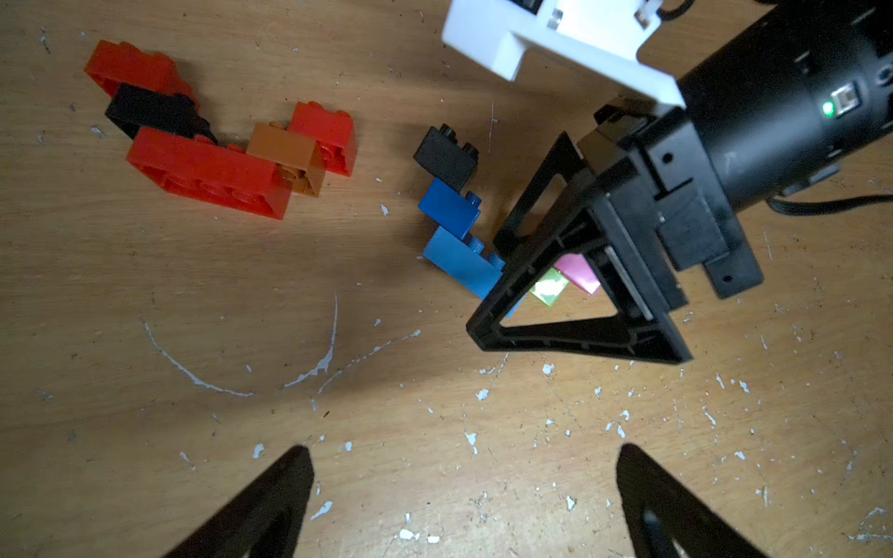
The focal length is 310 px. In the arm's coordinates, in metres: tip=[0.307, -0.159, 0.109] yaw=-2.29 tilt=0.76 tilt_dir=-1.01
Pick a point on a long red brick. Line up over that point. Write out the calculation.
Long red brick: pixel (208, 175)
Going straight down, the gripper lands at: (412, 414)
Error right in the picture ≈ -0.113 m
Error up in the picture ≈ 0.116 m
Picture right, in the arm's axes = (cos(yaw), sin(yaw)) = (cos(-2.29), sin(-2.29)) = (-0.659, -0.752)
Picture up, in the arm's axes = (-sin(yaw), cos(yaw)) = (0.752, -0.659)
Move = error right × picture right + error up × picture up = -0.113 × (-0.659, -0.752) + 0.116 × (0.752, -0.659) = (0.162, 0.009) m
New position = tip + move = (0.307, -0.159) + (0.162, 0.009) = (0.469, -0.150) m
Distance to move = √(0.162² + 0.009²) = 0.162 m
Already lined up (within 0.02 m)? 0.162 ≥ 0.02, so no
